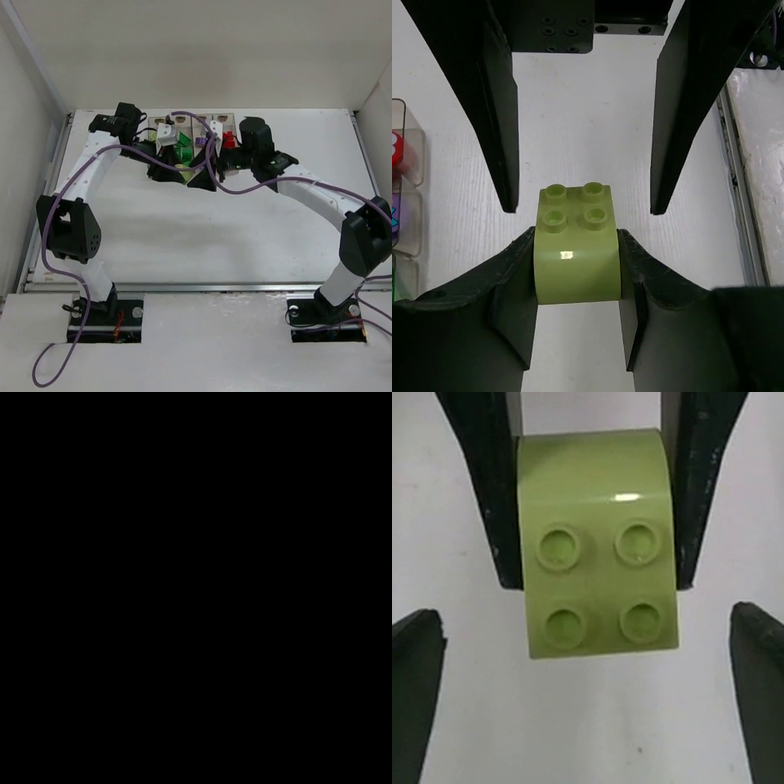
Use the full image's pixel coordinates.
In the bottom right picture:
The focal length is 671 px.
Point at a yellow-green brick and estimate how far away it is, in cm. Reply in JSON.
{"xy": [595, 539], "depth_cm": 14.0}
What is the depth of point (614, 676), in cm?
37.7
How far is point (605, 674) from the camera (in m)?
0.38
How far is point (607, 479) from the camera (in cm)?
14.0
